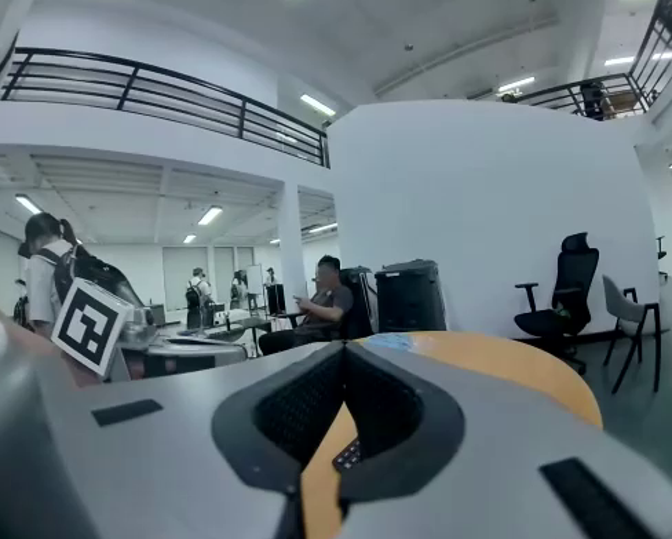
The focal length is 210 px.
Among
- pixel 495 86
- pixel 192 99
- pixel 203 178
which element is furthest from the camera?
pixel 495 86

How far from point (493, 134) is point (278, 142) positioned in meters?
2.798

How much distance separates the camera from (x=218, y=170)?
2.055 m

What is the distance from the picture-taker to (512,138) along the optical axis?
4.862 feet

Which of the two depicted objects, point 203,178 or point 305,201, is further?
point 305,201

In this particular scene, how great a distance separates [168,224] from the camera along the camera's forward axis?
389.5 cm

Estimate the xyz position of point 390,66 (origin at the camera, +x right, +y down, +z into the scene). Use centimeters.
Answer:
(134.2, -513.3, 371.8)

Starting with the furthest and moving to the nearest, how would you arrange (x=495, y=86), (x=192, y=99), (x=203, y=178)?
(x=495, y=86) → (x=203, y=178) → (x=192, y=99)

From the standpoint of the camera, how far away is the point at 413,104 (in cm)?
212.6

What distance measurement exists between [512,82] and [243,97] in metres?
7.222

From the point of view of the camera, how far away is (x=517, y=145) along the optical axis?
147.1cm

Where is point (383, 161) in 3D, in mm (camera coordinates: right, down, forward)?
(633, -1434, 2500)

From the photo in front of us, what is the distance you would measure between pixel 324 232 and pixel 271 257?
5.484 ft

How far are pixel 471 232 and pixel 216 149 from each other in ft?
9.778

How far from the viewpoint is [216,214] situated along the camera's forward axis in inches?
132.85

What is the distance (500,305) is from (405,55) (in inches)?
227.91

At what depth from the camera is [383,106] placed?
2403mm

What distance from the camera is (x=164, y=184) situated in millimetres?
2137

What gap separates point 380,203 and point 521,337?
88.91 inches

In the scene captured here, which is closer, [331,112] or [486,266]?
[486,266]

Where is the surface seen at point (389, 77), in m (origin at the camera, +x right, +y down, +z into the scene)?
(1.385, -5.120, 4.085)

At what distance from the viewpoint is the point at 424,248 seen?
7.421ft

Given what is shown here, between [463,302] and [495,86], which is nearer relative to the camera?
[463,302]
